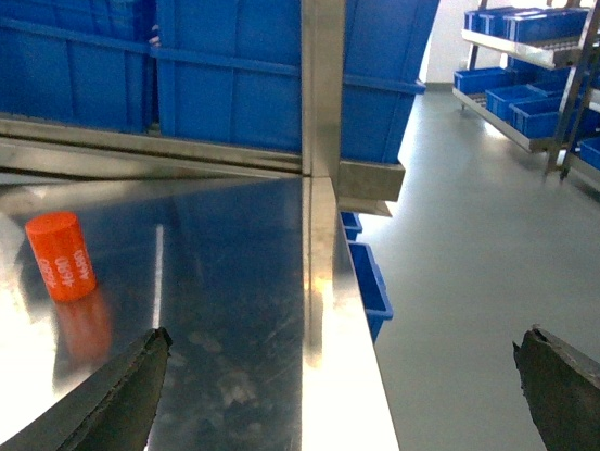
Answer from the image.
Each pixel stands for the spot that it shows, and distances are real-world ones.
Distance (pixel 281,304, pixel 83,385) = 37 cm
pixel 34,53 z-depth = 79 cm
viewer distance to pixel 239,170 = 78 cm
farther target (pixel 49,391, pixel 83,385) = pixel 49,391
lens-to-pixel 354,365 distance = 37 cm
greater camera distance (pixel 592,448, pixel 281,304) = pixel 281,304
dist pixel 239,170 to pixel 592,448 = 74 cm
